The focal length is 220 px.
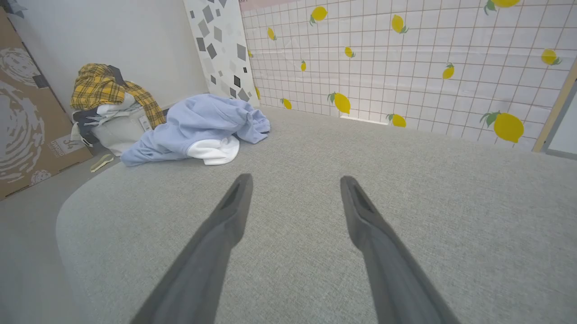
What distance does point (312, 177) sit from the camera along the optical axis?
0.302 m

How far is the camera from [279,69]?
114.4 cm

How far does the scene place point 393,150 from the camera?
1.099 feet

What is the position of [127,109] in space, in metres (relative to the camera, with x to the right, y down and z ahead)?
(-0.921, -0.290, 1.244)

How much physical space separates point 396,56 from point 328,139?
605 mm

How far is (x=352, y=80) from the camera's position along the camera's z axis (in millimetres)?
930

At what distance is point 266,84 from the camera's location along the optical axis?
1253 mm

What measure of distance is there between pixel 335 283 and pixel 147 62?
2.033 meters

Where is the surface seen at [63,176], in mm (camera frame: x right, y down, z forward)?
(-1356, 98, 1279)

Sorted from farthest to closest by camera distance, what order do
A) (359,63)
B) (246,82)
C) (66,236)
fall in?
(246,82) > (359,63) > (66,236)

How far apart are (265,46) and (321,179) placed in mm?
1044

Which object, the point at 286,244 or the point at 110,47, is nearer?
the point at 286,244

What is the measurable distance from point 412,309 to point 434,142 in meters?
0.360

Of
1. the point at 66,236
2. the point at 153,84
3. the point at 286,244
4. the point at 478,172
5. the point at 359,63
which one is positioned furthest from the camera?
the point at 153,84

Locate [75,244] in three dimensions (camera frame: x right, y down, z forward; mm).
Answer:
(-291, 115, 290)

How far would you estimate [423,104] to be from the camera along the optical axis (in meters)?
0.804

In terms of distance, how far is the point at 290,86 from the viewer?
114.8 cm

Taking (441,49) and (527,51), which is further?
(441,49)

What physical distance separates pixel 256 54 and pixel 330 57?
1.488 feet

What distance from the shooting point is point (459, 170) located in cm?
27.8

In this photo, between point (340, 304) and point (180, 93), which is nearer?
point (340, 304)

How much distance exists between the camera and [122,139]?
1285 millimetres

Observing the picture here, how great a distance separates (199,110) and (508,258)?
16.78 inches
